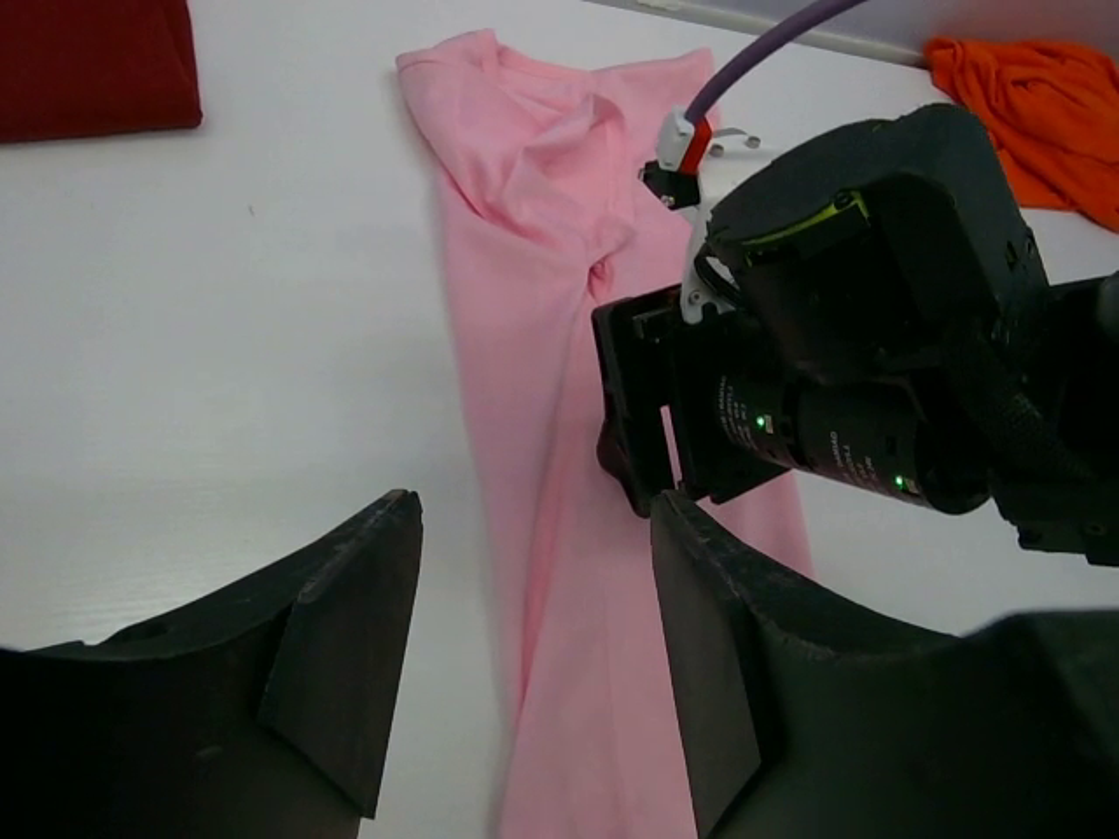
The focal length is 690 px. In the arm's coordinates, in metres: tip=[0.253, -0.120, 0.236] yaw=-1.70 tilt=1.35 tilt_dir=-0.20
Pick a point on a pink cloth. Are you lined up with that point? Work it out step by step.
Pink cloth: pixel (553, 228)
Going straight down, the gripper lands at: (423, 647)
Error right in the picture ≈ 0.061 m
Error up in the picture ≈ 0.265 m
Picture right, in the arm's axes = (cos(yaw), sin(yaw)) = (cos(-1.70), sin(-1.70)) = (-0.129, -0.992)
Picture up, in the arm's axes = (-sin(yaw), cos(yaw)) = (0.992, -0.129)
Move = error right × picture right + error up × picture up = 0.061 × (-0.129, -0.992) + 0.265 × (0.992, -0.129) = (0.255, -0.095) m
Target = tip + move = (0.253, -0.120) + (0.255, -0.095) = (0.508, -0.215) m
Distance to move = √(0.255² + (-0.095)²) = 0.272 m
Lined up (within 0.02 m)? 0.272 ≥ 0.02, so no
